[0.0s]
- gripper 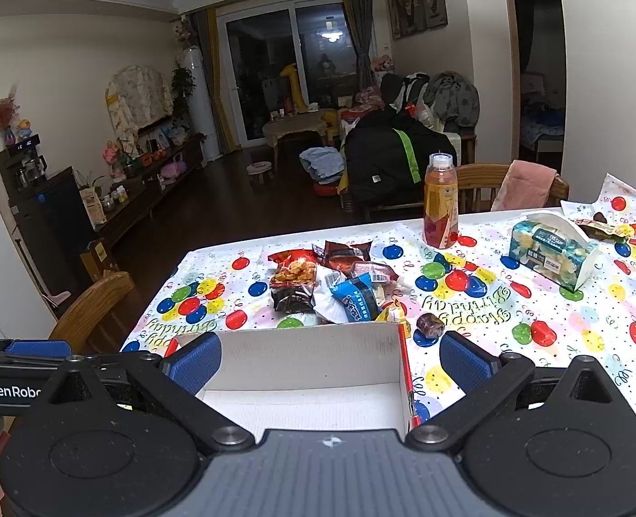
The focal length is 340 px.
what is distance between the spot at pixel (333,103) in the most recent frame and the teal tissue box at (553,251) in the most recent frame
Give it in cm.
480.9 cm

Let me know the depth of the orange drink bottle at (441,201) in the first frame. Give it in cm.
61.0 cm

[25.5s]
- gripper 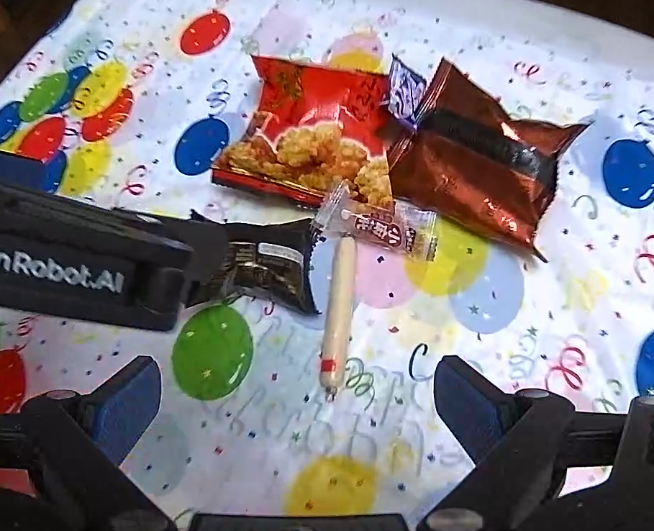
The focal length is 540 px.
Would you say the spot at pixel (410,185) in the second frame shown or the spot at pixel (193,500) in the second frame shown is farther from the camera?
The spot at pixel (410,185) in the second frame shown

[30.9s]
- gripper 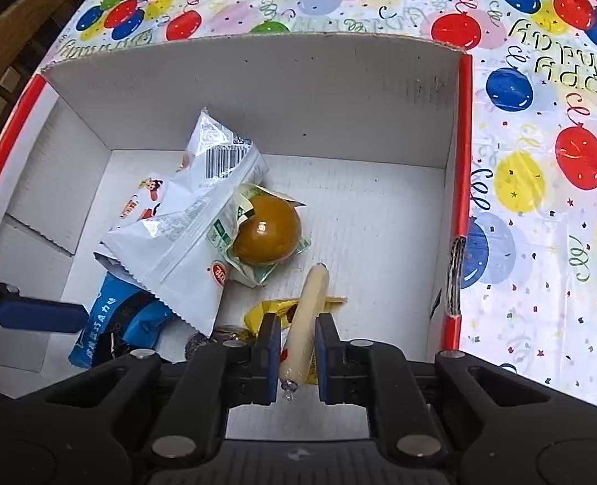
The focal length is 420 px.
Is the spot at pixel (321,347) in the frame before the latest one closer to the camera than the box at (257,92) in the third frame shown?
No

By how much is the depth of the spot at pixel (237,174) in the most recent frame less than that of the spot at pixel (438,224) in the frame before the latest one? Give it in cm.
4.8 cm

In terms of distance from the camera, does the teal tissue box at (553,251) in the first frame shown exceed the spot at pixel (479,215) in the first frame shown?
No

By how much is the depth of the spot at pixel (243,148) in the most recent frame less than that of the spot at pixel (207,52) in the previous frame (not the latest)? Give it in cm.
12.1 cm

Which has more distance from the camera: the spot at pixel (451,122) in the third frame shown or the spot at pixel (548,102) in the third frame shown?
The spot at pixel (548,102) in the third frame shown

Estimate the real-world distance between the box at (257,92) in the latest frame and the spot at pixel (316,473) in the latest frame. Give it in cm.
22.3 cm

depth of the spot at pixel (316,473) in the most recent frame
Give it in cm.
5.2 cm

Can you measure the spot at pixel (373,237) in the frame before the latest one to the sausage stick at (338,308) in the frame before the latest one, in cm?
4.3 cm

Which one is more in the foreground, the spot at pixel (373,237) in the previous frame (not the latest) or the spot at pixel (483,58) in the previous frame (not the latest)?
The spot at pixel (373,237) in the previous frame (not the latest)

